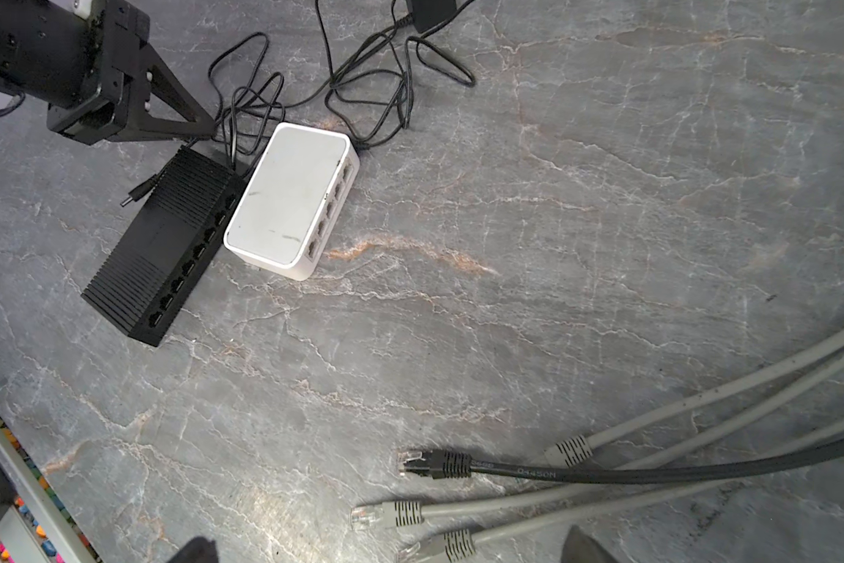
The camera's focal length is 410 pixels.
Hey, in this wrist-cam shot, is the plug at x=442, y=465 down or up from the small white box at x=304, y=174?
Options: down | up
down
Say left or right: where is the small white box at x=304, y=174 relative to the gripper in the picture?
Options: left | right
left
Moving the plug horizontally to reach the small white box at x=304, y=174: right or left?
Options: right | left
left
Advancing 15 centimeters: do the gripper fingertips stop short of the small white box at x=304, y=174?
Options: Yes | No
Yes
